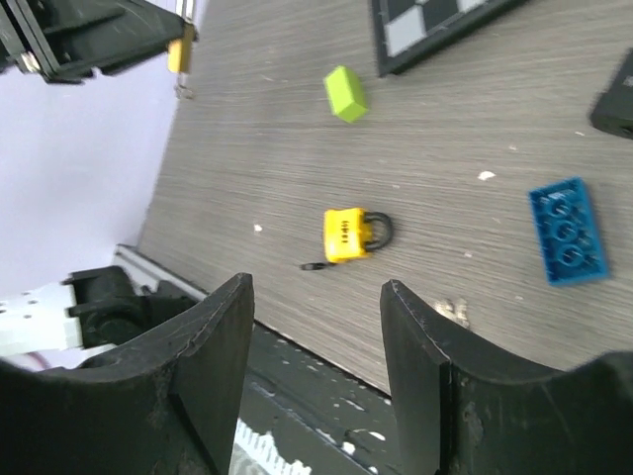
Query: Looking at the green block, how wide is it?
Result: 0.033 m
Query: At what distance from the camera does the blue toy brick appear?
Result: 0.276 m
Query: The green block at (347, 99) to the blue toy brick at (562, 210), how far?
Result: 0.226 m
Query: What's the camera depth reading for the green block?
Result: 0.417 m
